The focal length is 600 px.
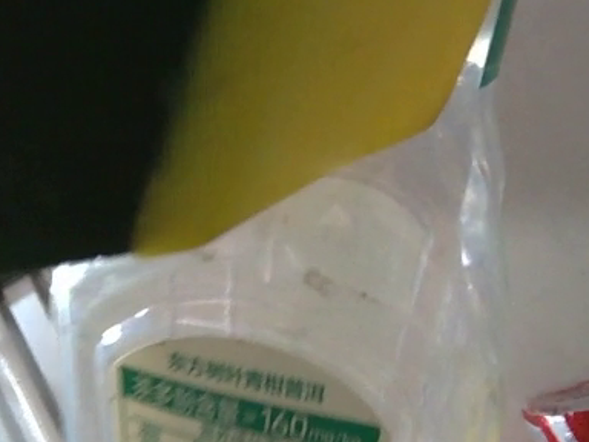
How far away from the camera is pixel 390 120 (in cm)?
5.5

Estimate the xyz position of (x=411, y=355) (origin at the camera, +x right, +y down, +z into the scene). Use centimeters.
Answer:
(1.3, 1.5, 6.8)

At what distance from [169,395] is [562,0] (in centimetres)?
40.9

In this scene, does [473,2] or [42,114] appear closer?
[42,114]

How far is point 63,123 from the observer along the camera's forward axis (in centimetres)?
3.3

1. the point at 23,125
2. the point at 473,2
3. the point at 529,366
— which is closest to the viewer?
the point at 23,125

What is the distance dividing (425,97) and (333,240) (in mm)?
19

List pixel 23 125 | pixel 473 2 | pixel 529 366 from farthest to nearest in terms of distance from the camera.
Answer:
pixel 529 366 → pixel 473 2 → pixel 23 125

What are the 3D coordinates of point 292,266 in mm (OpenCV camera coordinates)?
(0, 5, 67)

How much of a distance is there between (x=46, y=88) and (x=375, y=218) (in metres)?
0.046

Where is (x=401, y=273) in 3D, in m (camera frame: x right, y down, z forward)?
(0.012, 0.006, 0.070)

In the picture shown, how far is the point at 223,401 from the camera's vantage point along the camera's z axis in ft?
0.210

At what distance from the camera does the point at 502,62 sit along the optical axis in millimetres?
395

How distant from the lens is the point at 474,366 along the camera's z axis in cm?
36.4

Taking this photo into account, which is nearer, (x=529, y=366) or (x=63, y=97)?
(x=63, y=97)

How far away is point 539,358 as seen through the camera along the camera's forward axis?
36.3cm

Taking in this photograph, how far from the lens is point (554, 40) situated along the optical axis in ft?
1.299

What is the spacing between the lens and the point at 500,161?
1.258ft

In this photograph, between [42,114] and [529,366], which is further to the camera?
[529,366]

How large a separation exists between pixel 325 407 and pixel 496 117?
356 mm

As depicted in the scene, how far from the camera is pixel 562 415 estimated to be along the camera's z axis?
30.9 centimetres

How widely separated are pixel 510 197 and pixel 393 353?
1.102 feet
